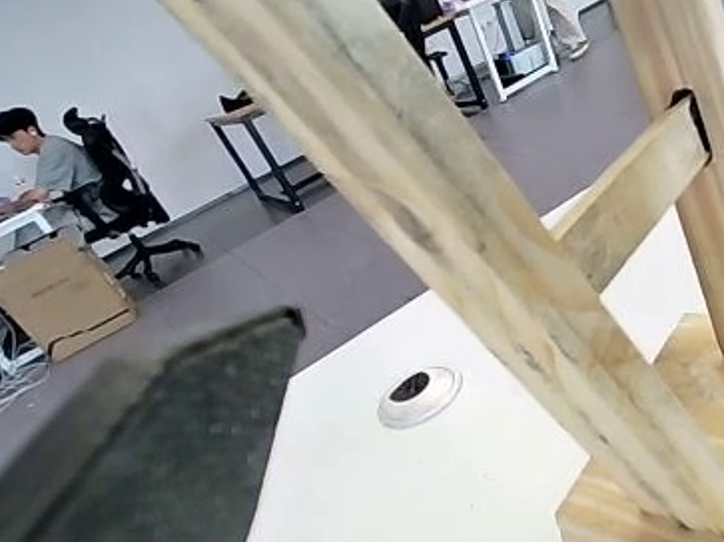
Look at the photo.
> What is the Euclidean distance between point (575, 541) and point (615, 431) (millimeters)?
Roughly 87 millimetres.
> camera to point (721, 96) distance pls
In millimeters, please.
Roughly 186 millimetres.
> Check which of point (613, 515) and point (266, 431) is farther from the camera.
Point (613, 515).
> Which is at less depth: point (635, 34) or point (615, 431)?
Point (615, 431).
> Tell me: point (575, 541) or point (661, 449), which is nearer the camera?
Point (661, 449).
